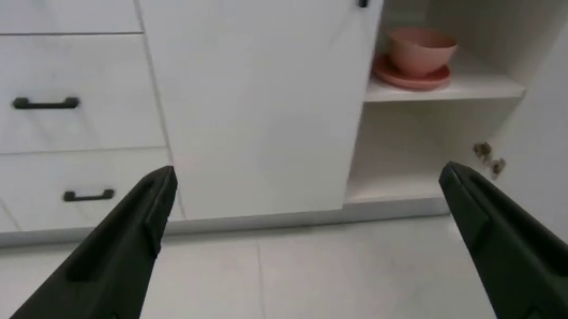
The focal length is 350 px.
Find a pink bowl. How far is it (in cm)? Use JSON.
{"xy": [421, 58], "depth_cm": 71.8}
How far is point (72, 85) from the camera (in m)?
0.60
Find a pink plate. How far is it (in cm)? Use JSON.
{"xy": [423, 84], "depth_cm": 72.4}
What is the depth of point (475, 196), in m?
0.11
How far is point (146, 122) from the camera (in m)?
0.66
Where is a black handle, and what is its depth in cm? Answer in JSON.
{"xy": [21, 103], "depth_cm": 59.4}
